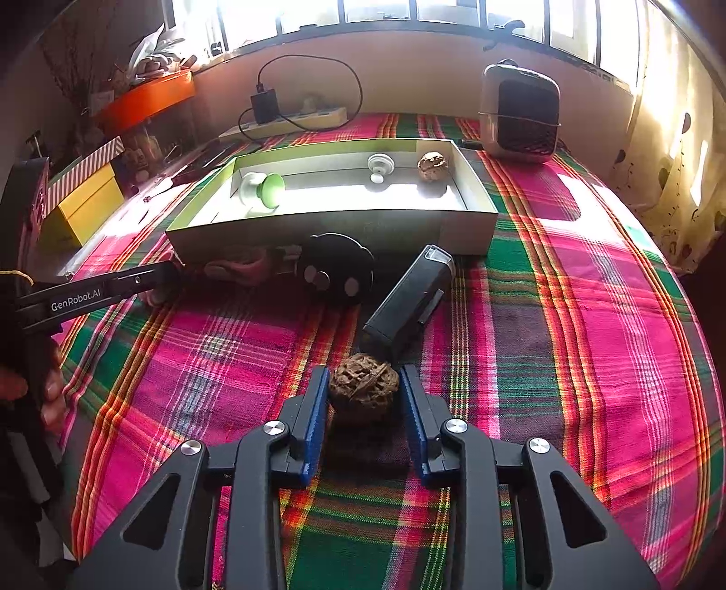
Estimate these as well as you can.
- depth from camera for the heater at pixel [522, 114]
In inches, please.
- ~9.4 in.
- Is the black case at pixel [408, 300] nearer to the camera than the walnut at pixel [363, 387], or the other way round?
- The walnut.
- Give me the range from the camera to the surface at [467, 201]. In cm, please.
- ~21.1 cm.
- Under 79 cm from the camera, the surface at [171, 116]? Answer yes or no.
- Yes.
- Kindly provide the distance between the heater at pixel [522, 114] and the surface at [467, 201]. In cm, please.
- ~18.4 cm.
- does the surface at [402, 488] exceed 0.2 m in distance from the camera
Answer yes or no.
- No.
